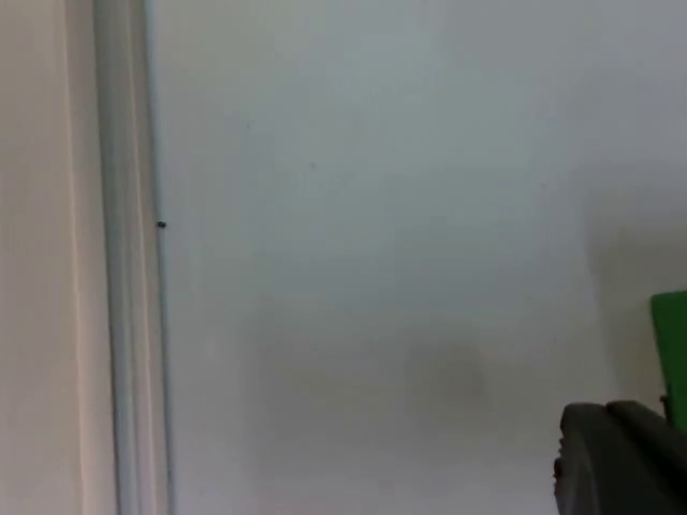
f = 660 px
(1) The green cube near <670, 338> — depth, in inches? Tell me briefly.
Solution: Somewhere near 6 in.
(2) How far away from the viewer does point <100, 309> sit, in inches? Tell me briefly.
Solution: Looks like 6 in.
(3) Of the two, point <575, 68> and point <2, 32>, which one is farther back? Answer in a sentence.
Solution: Point <575, 68> lies farther out.
